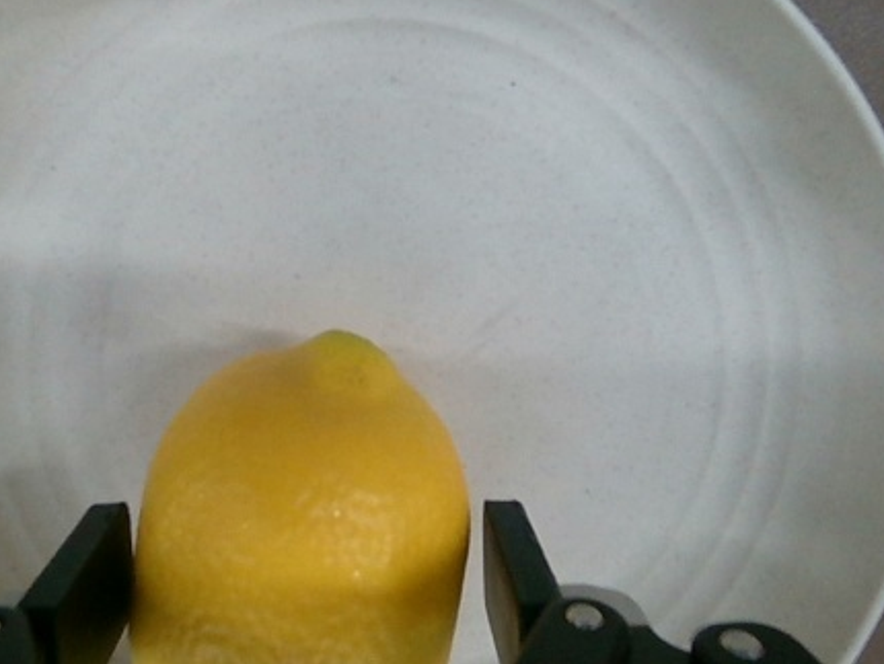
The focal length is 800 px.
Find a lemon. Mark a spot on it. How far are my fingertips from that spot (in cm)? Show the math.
Where the fingertips would meet: pixel (306, 531), depth ~ 16.4 cm
Lemon: pixel (301, 547), depth ~ 12.1 cm
Ahead = object depth - fingertip depth = 12.1 - 16.4 = -4.3 cm
Right of the fingertips ~ 0.2 cm
Down from the fingertips ~ -1.3 cm
Total distance = sqrt(ahead**2 + right**2 + down**2) = sqrt((-4.3)**2 + 0.2**2 + (-1.3)**2) = 4.5 cm
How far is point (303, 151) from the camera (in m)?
0.17
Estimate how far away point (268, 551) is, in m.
0.12
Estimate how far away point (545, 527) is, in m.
0.18
